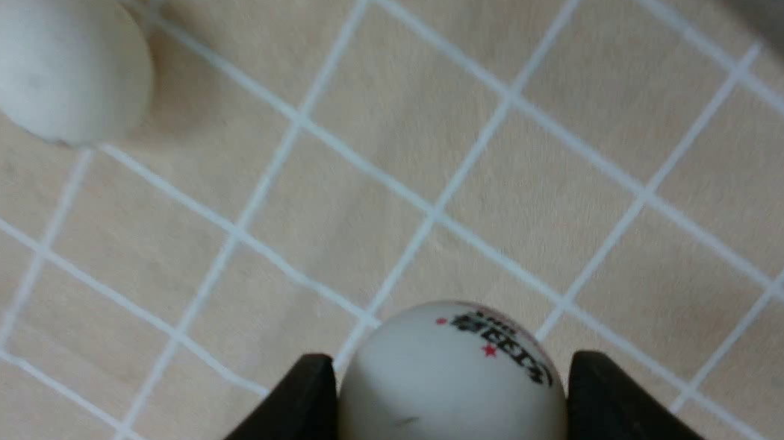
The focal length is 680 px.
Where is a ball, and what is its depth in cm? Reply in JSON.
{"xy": [451, 403], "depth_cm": 9.8}
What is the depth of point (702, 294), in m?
0.209
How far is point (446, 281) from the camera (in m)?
0.212
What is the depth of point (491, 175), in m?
0.202
